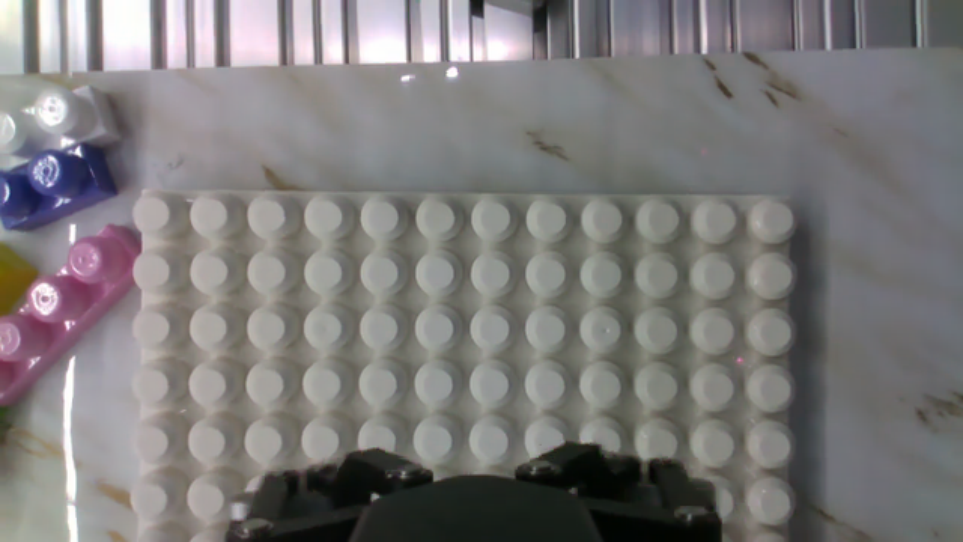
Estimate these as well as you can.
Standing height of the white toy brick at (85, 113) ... 1.5 inches
